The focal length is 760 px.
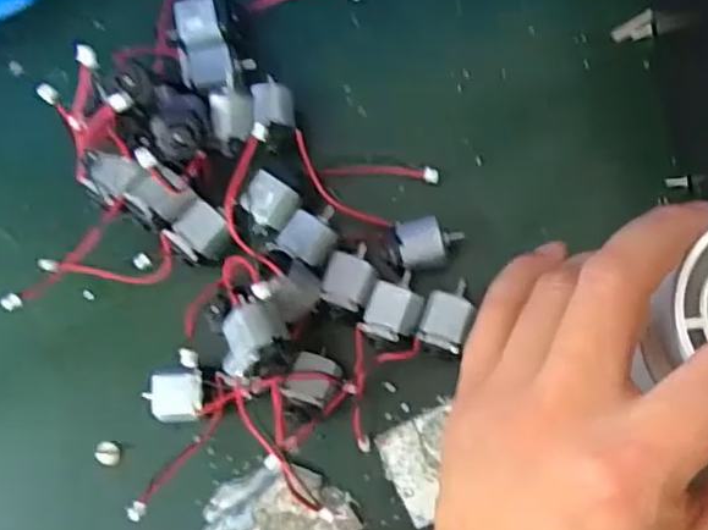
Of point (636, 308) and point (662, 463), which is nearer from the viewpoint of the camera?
point (662, 463)

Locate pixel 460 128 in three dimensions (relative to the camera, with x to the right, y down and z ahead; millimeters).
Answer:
(41, -53, 294)

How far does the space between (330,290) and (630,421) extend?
0.13 meters

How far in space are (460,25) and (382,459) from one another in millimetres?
171

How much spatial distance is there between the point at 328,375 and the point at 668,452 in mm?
140

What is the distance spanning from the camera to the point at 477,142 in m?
0.29

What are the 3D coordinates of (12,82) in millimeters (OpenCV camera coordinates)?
(-134, -73, 331)

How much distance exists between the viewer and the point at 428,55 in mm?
303

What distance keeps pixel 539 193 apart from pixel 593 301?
109mm

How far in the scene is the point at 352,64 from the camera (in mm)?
307

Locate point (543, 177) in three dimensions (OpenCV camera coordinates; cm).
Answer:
(7.1, -3.3, 28.2)

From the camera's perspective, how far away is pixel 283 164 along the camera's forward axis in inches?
11.41

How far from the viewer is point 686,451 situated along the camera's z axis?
155 mm

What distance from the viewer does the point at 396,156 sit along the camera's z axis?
29.5 centimetres

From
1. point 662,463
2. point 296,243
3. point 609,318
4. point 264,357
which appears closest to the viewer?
point 662,463

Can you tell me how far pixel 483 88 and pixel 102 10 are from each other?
0.523 feet

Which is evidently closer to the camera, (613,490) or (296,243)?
(613,490)

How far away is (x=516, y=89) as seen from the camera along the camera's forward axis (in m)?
0.29

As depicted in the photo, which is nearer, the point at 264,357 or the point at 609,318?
the point at 609,318

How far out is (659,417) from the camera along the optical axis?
16.1cm

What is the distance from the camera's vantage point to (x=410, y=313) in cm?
27.0

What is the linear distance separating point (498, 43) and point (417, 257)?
9.5 centimetres

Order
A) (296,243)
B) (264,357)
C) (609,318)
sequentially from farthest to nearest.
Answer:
(296,243) > (264,357) > (609,318)
